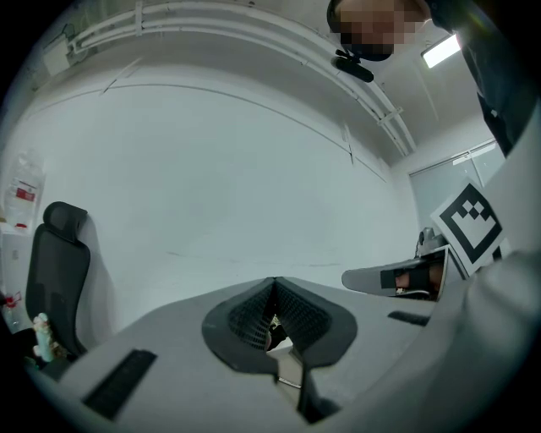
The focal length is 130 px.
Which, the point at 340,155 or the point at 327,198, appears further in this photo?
the point at 340,155

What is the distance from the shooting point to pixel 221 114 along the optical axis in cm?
71.2

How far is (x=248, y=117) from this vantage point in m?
0.791

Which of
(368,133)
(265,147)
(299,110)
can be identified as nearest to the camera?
(265,147)

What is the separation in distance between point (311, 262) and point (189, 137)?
1049 mm

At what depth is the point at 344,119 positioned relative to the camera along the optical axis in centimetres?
145.9

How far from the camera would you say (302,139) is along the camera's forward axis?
94.2 cm

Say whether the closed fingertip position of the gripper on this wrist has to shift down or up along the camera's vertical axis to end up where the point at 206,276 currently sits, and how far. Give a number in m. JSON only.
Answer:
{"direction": "down", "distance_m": 0.232}

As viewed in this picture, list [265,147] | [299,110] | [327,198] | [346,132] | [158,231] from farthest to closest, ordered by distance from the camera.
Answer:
[346,132] > [299,110] > [327,198] > [265,147] > [158,231]

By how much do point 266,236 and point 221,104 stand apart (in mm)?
993

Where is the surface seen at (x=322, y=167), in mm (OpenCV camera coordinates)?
(412, -381, 957)

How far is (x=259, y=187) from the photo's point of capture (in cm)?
71.0

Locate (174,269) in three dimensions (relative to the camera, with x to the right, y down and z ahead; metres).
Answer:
(-0.436, 0.246, 0.468)

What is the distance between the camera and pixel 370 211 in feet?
3.709

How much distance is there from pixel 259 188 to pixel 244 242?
307mm

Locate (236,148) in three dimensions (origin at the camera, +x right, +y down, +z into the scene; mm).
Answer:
(-212, -401, 704)

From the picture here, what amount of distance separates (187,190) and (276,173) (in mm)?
517

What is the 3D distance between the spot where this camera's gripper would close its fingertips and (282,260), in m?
0.595

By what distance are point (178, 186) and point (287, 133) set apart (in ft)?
2.787

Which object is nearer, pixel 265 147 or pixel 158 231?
pixel 158 231

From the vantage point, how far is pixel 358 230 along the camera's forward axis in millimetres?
984

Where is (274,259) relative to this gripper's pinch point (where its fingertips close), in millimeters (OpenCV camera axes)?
(7, 182, 544)

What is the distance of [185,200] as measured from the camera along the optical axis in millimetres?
547

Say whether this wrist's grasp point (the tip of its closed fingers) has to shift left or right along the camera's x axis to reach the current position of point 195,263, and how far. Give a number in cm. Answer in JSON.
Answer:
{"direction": "left", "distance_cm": 35.3}

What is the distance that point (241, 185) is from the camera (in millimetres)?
670

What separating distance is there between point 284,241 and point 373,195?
127.1 cm

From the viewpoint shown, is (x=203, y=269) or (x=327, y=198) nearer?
(x=203, y=269)
